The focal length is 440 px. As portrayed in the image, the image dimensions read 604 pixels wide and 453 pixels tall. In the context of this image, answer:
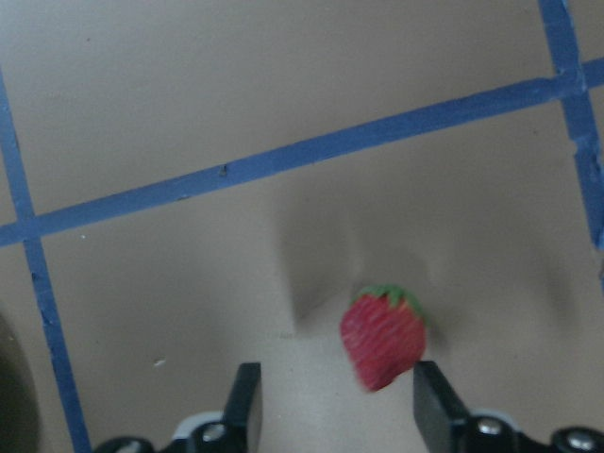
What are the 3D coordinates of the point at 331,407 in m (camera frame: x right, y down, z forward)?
(0.012, 0.075, 0.184)

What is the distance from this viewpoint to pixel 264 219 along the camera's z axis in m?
0.184

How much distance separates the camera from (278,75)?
0.589ft

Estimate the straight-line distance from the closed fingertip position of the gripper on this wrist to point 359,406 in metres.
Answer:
0.028

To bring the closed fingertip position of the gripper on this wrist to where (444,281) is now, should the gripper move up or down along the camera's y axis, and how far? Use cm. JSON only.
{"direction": "up", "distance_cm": 3.7}

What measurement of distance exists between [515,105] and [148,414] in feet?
0.663

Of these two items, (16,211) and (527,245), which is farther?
(16,211)

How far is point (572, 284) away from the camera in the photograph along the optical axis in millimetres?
164

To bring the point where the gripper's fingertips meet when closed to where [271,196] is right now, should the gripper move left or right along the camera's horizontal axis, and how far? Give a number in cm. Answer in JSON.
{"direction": "left", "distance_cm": 2.6}

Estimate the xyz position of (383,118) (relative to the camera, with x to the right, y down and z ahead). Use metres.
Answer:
(0.032, -0.043, 0.173)

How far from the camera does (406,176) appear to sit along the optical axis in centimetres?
17.2

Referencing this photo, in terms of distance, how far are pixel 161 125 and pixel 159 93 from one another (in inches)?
0.54

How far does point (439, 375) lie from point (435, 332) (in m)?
0.033

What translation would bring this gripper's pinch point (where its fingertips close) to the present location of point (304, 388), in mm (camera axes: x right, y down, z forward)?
(-12, 10, 25)

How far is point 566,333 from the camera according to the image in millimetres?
165

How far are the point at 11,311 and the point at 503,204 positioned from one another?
22.5 centimetres

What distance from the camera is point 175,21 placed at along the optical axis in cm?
18.6

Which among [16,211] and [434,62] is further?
[16,211]

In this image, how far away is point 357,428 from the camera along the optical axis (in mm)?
182

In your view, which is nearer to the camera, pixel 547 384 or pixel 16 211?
pixel 547 384

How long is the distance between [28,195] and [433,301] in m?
0.187

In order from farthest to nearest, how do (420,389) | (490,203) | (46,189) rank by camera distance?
(46,189)
(490,203)
(420,389)

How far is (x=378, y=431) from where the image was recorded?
0.180 metres

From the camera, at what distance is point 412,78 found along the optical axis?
0.170 meters

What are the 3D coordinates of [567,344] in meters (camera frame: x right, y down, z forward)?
(0.100, 0.044, 0.165)

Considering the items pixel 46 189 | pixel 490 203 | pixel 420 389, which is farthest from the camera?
pixel 46 189

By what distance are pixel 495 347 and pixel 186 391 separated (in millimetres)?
132
